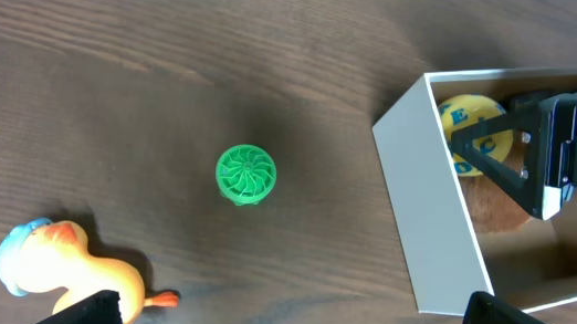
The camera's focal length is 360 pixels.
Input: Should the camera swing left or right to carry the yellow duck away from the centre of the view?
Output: right
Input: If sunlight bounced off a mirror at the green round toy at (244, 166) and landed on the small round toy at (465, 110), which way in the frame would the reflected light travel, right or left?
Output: right
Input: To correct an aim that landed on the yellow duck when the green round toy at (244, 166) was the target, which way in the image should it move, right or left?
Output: right
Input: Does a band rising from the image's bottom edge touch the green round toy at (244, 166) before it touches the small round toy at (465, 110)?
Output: yes
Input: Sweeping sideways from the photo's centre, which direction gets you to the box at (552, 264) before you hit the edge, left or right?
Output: right
